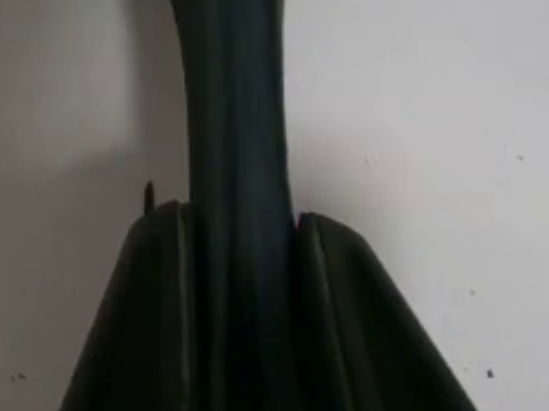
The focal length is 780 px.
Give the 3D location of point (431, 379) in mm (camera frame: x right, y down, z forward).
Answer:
(18, 21, 92)

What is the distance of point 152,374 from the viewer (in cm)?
8.9

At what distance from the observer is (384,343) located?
0.10m

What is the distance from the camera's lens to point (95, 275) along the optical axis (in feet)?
0.49

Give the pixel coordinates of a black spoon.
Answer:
(228, 46)

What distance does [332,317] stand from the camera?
0.10 m

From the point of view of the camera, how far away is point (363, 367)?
0.307 feet

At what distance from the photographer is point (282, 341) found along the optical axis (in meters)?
0.11

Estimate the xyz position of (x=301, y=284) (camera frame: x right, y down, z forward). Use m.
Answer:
(0.004, 0.012, 0.113)

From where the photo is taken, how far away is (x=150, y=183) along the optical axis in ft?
0.49

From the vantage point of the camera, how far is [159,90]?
0.15 metres
